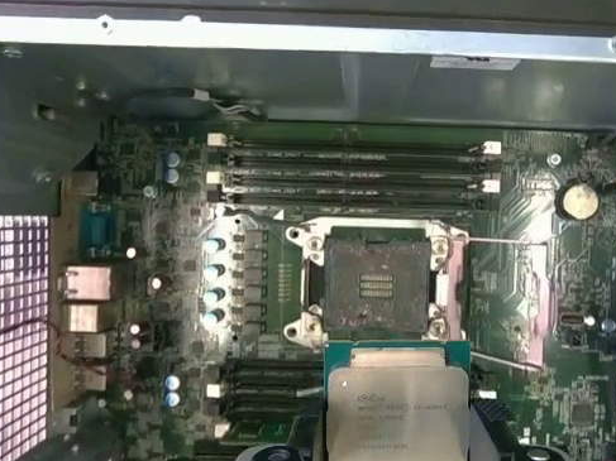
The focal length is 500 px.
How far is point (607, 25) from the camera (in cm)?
13.5
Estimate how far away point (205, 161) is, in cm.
28.3
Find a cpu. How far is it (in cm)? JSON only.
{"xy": [395, 422], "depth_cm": 15.2}
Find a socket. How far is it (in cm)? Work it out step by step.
Pixel: (372, 286)
Opposite edges: (301, 282), (459, 284)
Apparent size = sqrt((459 - 301)^2 + (284 - 282)^2) = 158 px
Real size: about 8.8 cm
Depth = focal length * real size / apparent size = 500 * 8.8 / 158 = 27.8 cm
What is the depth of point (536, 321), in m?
0.288
